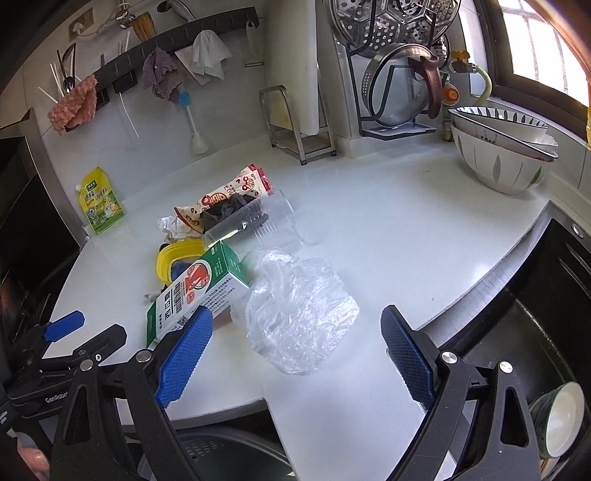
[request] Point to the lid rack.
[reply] [399, 89]
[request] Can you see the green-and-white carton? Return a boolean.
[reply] true
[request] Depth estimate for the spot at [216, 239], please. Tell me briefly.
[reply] Roughly 232 millimetres from the viewpoint.
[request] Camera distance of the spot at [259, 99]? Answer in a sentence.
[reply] I'd estimate 491 millimetres.
